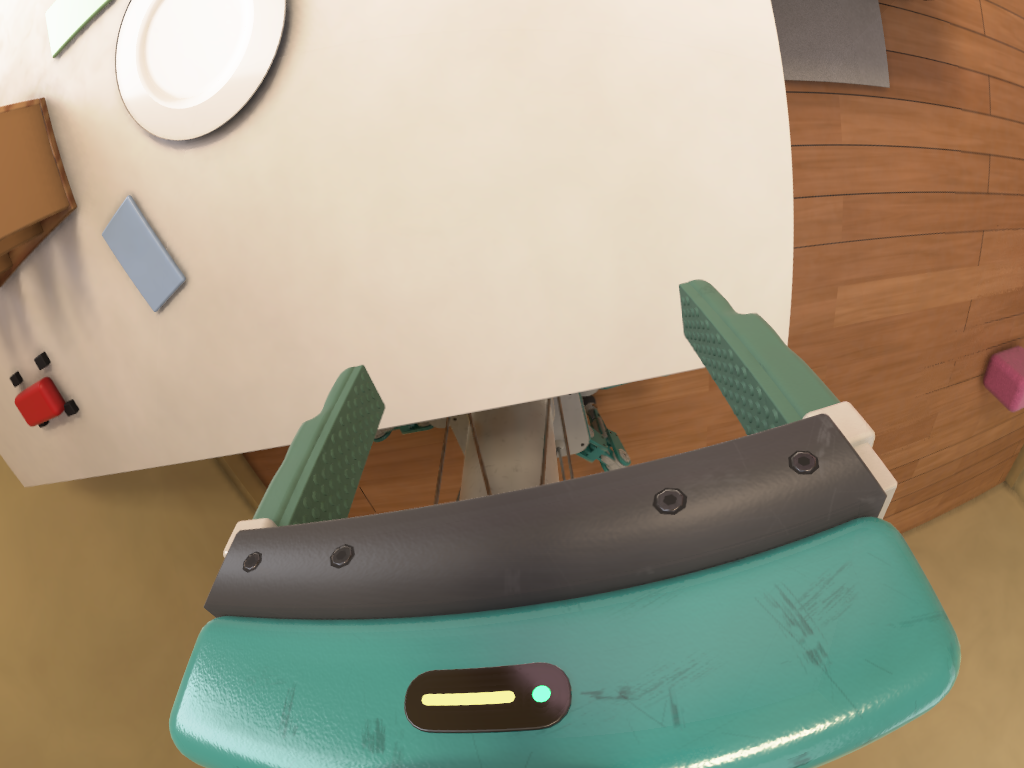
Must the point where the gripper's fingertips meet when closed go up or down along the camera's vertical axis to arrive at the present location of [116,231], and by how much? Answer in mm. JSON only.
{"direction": "up", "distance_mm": 125}

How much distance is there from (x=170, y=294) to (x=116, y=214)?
96 mm

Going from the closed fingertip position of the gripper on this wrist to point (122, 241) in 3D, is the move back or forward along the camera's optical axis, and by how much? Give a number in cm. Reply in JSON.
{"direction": "forward", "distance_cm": 13.4}

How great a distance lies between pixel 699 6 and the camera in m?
0.209

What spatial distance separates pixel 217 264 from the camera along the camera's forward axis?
312mm

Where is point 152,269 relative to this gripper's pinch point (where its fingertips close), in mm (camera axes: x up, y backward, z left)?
(90, -152, 323)

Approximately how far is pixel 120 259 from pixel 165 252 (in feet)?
0.206

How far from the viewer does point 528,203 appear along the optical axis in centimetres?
29.5

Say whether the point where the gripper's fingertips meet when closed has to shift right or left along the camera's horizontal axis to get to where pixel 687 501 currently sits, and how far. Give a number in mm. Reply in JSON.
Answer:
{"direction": "right", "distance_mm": 20}

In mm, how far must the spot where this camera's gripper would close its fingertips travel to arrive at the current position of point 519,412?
660

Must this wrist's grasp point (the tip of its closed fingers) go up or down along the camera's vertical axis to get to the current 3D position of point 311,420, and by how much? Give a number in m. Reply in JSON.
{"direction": "down", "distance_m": 0.024}

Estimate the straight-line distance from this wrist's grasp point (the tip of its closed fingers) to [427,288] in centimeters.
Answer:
19.9

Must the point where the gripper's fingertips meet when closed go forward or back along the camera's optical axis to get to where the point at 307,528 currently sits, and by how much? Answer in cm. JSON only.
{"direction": "back", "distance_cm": 8.0}

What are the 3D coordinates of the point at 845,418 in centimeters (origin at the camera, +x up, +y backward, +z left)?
(-0.7, -7.0, -6.4)

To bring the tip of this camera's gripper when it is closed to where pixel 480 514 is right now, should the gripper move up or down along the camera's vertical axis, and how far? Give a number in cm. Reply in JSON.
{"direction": "down", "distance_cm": 3.2}

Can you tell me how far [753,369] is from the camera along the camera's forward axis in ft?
0.307

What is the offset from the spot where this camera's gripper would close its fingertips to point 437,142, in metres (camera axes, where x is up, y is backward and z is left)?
(0.149, -0.118, 0.053)

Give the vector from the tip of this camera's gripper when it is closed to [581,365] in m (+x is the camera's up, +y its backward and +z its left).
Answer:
(0.003, -0.215, -0.054)

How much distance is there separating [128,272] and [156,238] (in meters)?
0.055

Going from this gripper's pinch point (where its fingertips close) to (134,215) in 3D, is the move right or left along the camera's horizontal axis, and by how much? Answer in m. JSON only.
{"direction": "left", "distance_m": 0.329}
